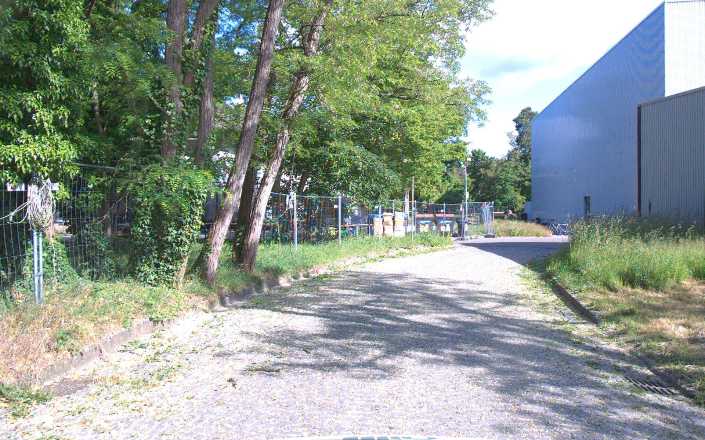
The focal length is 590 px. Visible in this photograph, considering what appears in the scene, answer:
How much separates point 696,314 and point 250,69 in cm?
851

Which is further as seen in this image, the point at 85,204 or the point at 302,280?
the point at 302,280

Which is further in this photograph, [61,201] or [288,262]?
[288,262]

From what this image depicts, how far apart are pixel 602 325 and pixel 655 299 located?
6.54 feet

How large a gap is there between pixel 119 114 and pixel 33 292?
10.7 metres

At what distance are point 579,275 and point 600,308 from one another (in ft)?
9.57

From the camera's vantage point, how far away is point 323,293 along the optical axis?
1105cm

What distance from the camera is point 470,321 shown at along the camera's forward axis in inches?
328

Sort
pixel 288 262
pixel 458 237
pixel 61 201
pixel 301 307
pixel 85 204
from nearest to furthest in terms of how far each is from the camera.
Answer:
pixel 61 201
pixel 85 204
pixel 301 307
pixel 288 262
pixel 458 237

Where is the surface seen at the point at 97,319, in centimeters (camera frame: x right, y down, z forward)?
(-310, 117, 705)

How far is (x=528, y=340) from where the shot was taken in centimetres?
713

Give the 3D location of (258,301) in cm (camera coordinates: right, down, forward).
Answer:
(-170, 139, 1010)

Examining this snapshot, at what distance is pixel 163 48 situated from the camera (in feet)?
24.4

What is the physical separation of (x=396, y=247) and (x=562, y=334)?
1571 cm

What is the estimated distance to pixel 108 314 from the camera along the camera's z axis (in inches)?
286

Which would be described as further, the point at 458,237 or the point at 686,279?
the point at 458,237

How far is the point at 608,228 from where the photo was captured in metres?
15.1

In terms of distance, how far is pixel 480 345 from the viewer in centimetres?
676

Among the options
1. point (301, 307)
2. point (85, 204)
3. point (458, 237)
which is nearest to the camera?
point (85, 204)

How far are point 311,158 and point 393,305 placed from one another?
46.6 ft

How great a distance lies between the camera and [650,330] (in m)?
7.49

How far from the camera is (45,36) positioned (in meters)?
6.38

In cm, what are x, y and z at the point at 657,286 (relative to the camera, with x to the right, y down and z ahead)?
(541, 121, 1069)
